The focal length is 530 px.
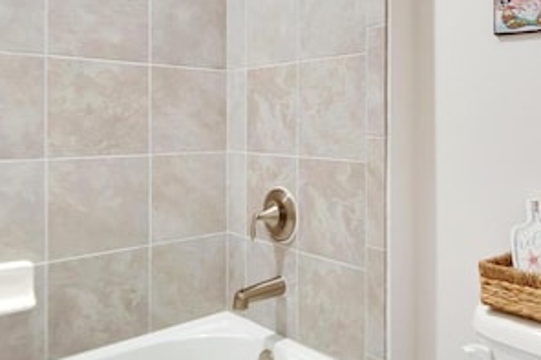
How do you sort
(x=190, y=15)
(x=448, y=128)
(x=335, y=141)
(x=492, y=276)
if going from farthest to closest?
(x=190, y=15) > (x=335, y=141) > (x=448, y=128) > (x=492, y=276)

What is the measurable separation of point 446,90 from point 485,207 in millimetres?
305

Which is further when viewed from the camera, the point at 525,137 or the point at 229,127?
the point at 229,127

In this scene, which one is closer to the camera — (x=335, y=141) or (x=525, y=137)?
(x=525, y=137)

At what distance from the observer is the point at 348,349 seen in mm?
1520

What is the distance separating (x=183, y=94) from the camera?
73.1 inches

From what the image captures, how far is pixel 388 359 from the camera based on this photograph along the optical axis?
1.38m

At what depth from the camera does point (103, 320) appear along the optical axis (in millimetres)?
1791

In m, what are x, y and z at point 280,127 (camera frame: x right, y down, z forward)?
(0.04, -0.17, 1.70)

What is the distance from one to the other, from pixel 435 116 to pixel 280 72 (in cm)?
58

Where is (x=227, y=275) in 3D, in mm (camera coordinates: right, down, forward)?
(-134, 332, 2015)

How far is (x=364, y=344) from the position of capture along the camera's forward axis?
146 cm

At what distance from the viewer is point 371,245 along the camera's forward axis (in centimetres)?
140

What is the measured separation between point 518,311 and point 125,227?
4.03ft

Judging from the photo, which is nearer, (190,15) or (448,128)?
(448,128)

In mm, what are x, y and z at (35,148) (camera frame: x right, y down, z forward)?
(-630, -98, 1630)

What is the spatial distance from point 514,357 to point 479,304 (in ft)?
0.59

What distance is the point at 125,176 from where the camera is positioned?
178cm

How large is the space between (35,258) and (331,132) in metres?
0.90

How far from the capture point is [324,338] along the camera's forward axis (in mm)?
1598

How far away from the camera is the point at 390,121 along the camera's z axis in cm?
131

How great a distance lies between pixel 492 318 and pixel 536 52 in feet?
1.89

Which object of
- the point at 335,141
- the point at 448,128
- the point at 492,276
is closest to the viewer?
the point at 492,276
